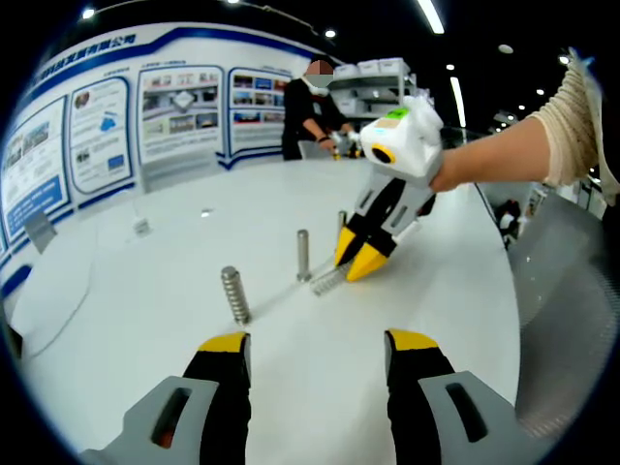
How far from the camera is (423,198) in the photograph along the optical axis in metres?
0.181

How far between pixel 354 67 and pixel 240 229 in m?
2.895

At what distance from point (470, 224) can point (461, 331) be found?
345mm

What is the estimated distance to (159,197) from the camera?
0.629 m

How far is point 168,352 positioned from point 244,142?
2.419m

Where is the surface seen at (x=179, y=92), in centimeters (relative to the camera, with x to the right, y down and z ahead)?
(-130.5, -141.2, 131.0)

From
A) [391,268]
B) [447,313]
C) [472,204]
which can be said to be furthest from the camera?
[472,204]

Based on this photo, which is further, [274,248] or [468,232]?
[468,232]

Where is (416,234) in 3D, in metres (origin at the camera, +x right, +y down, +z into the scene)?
(0.180, -0.004, 0.329)

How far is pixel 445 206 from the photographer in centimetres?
48.2

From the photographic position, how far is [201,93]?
1.492 m

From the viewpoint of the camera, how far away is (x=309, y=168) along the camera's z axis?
0.985 meters

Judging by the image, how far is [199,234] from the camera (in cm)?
32.9

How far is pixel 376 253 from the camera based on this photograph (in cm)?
20.0

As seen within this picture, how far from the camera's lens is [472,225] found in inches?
14.75

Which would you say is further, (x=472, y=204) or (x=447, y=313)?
(x=472, y=204)

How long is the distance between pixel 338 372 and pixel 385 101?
417.0 centimetres
